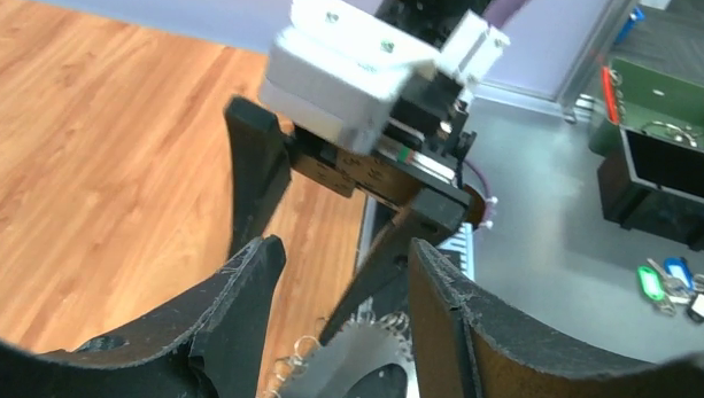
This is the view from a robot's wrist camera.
1. Which sits closer to the camera, the surface at <381, 270> or the surface at <448, 228>, in this frame?
The surface at <448, 228>.
2. The surface at <448, 228> and the surface at <667, 200>: distance?
52.5 centimetres.
3. How far is the surface at <296, 157> from where the picture was taken?
25.5 centimetres.
